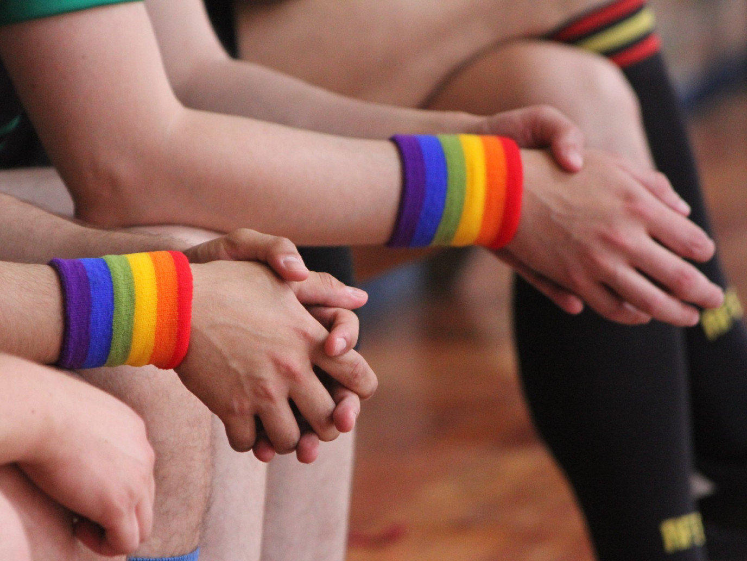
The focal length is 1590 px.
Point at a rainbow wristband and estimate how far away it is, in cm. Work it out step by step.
Pixel: (125, 310)
Edge pixels: (64, 319), (191, 298)
Apparent span = √((191 - 64)² + (319 - 298)²) = 129 px
True span ≈ 7.5 cm
Distance = focal length · true span / apparent span = 1590 · 7.5 / 129 = 92.4 cm
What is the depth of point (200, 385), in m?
0.941
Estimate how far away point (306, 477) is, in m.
1.127
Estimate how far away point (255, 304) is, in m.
0.946
